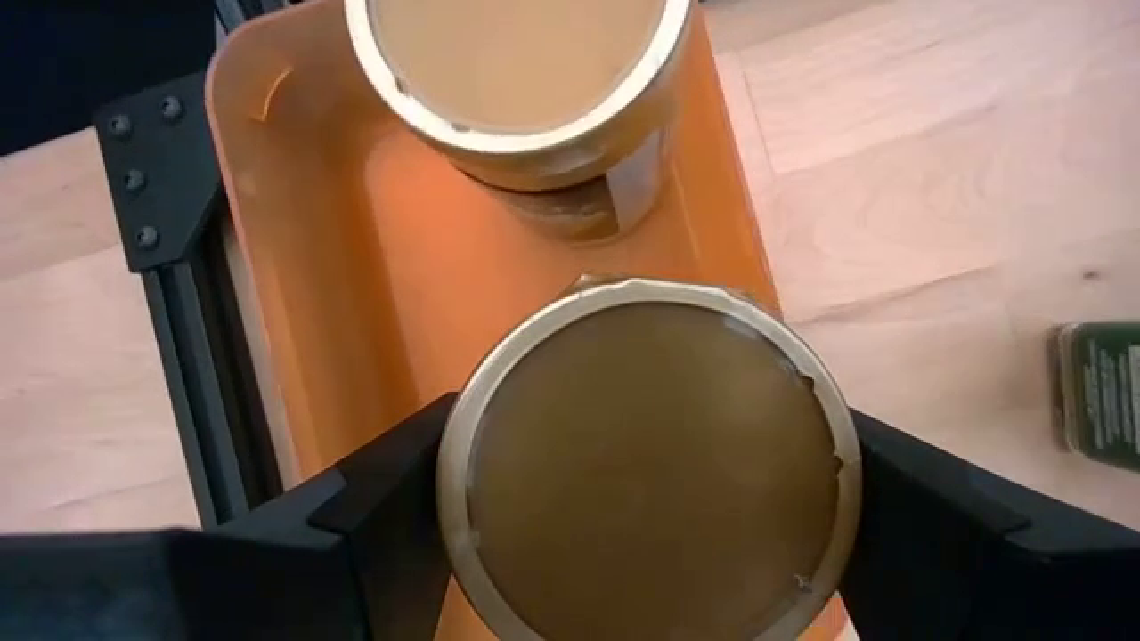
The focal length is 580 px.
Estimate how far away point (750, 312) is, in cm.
8.3
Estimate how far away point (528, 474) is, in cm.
8.3
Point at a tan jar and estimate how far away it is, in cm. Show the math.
Location: (649, 467)
Endpoints: (439, 458), (861, 458)
Size in the image = 861 - 439 = 422 px
True size ~ 6.0 cm
Distance = focal length * true size / size in the image = 580 * 6.0 / 422 = 8.2 cm
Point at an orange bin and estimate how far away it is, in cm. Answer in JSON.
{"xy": [401, 267], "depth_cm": 21.2}
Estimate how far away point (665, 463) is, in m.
0.084
